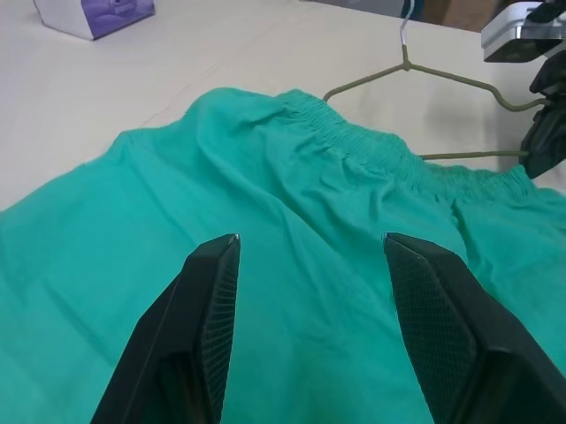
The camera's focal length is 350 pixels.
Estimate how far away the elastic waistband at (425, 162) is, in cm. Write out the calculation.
True size ≈ 16.9 cm
Edges: (308, 123), (525, 196)
Apparent size = √((525 - 308)² + (196 - 123)²) = 229 px
Distance from the camera = focal length × true size / apparent size = 350 × 16.9 / 229 = 25.8 cm
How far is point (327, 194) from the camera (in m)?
0.230
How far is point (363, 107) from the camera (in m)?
0.360
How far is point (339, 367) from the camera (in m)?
0.168
